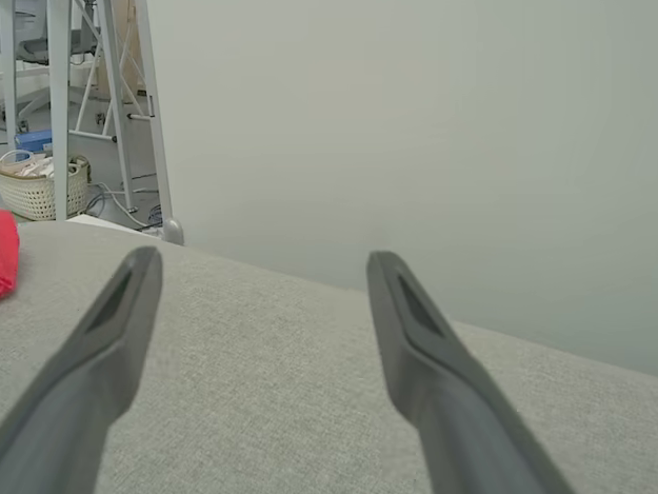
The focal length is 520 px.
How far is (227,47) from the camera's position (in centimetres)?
66.9

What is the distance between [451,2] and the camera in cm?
51.3

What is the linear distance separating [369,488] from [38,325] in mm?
266

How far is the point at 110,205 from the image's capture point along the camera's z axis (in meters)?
1.61

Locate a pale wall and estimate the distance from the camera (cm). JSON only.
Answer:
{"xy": [520, 101], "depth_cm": 52.0}

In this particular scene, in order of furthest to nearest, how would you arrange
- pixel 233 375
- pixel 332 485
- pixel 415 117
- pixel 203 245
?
pixel 203 245 → pixel 415 117 → pixel 233 375 → pixel 332 485

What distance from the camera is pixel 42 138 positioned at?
5.442 feet

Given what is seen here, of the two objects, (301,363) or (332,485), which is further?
(301,363)

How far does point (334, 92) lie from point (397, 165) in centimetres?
11.6

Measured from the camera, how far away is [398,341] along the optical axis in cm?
9.1

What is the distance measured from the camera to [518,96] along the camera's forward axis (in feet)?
1.70

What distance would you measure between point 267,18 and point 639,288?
49.3 cm

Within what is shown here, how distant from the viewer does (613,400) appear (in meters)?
0.34

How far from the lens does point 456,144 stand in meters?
0.57

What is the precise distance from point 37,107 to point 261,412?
121.23 inches

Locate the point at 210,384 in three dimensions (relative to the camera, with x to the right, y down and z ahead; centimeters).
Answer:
(-7.4, 8.6, 31.6)

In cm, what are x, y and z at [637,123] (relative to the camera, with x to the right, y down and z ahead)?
(26.3, -10.7, 48.0)

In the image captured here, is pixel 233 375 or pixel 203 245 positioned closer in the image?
pixel 233 375
